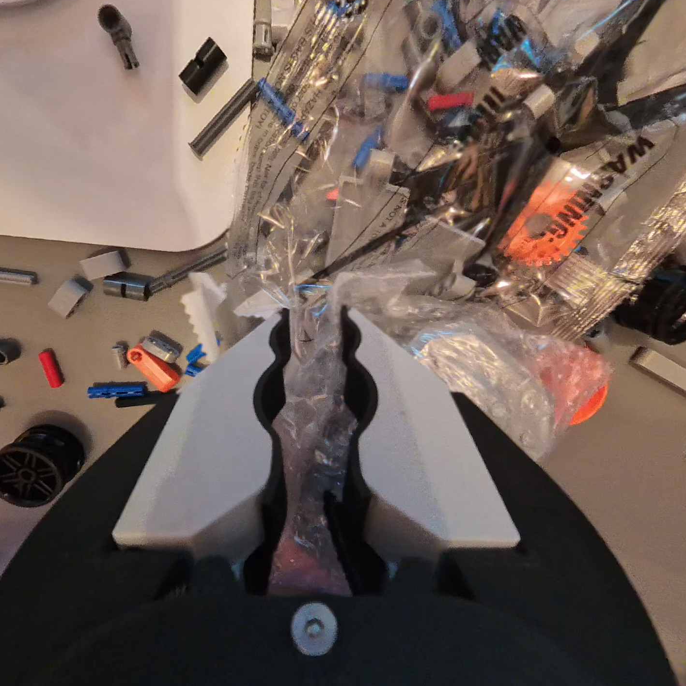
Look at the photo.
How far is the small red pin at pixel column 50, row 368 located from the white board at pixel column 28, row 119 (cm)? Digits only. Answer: 9.4
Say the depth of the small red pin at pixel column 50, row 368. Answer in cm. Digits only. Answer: 15.8
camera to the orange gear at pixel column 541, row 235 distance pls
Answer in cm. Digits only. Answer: 14.2
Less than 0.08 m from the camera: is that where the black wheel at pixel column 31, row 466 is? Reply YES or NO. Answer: NO
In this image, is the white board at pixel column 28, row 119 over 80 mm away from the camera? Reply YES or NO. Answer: YES
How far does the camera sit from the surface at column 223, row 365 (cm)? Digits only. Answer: 10.2
